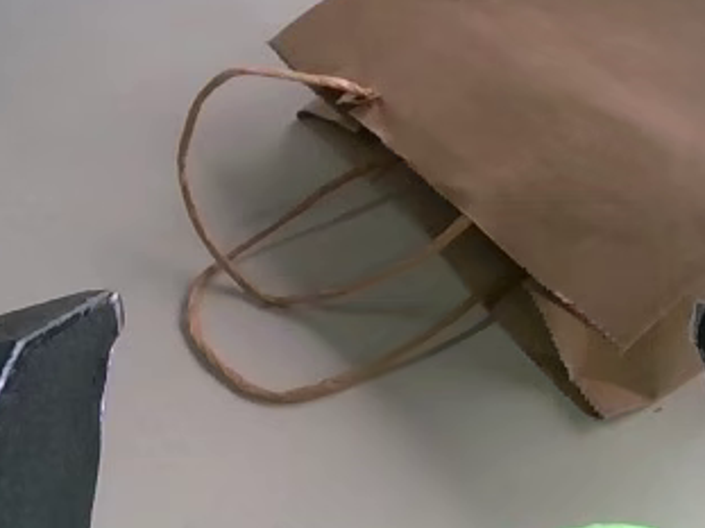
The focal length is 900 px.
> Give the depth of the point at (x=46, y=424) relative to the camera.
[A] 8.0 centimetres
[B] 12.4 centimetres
A
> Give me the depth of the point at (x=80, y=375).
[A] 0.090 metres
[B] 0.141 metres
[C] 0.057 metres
A
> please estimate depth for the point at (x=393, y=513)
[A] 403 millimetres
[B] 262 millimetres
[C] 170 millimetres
B
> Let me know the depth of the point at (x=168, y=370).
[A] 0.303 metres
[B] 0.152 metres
A
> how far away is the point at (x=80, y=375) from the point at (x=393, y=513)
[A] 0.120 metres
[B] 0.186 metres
B
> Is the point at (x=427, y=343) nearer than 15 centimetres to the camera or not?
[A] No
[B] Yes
A
